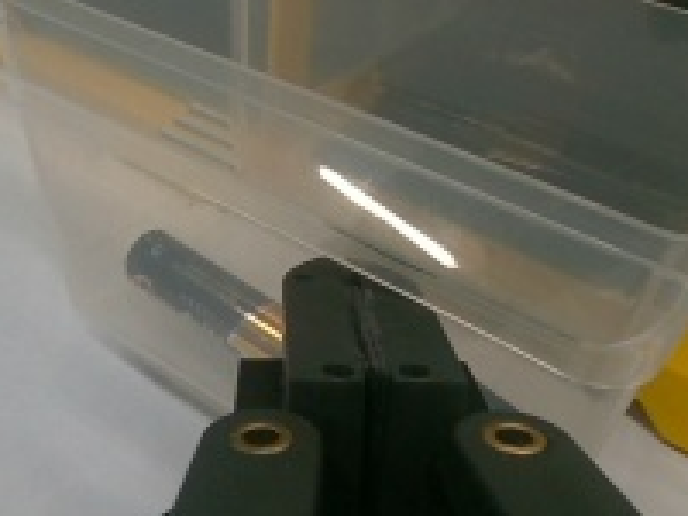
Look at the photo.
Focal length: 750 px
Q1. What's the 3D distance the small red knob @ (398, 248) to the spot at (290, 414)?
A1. I can't see the small red knob here.

Q2. depth from camera for the spot at (5, 111)
A2. Roughly 27 cm from the viewpoint.

Q3. From where this photo was taken, how far away is the spot at (397, 307)?
A3. Around 9 cm.

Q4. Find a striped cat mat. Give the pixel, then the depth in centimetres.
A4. This image doesn't seem to have a striped cat mat in it.

Q5. Is the battery more distant from the camera than 7 cm?
A5. Yes

